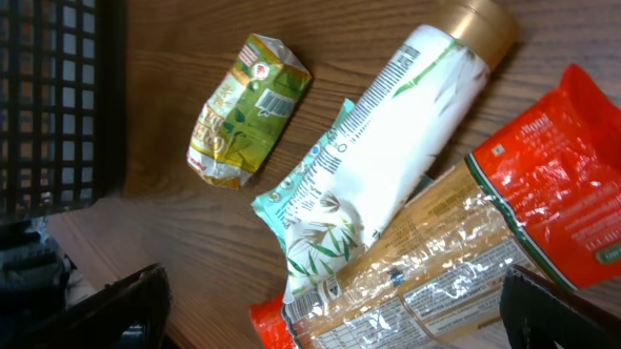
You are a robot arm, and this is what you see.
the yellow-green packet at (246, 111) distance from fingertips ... 22 cm.
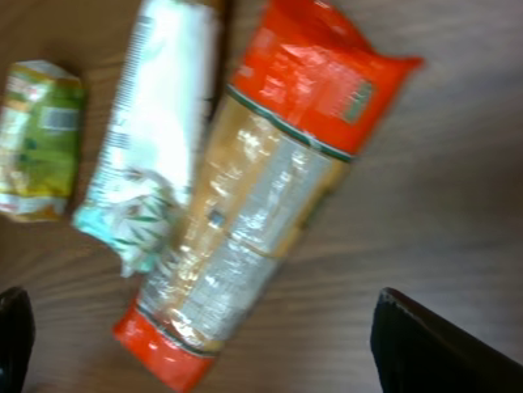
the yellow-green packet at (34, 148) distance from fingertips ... 30 cm.
